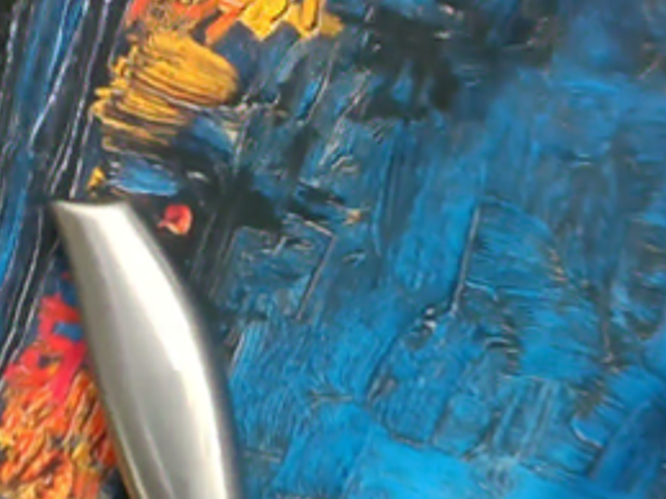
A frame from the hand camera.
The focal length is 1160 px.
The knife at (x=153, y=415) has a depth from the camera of 28.5 cm.
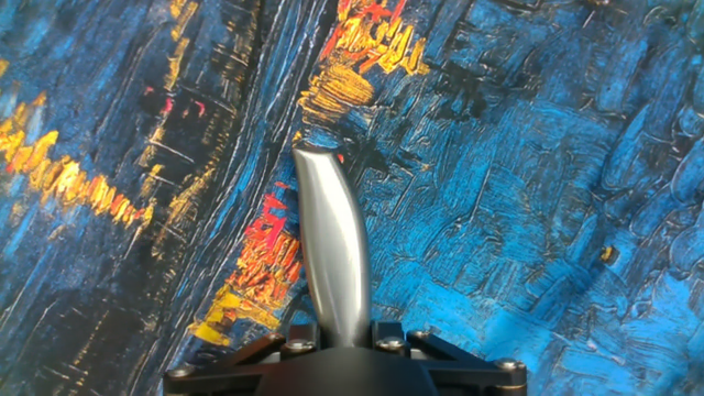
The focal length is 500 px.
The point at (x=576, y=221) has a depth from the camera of 25.9 cm.
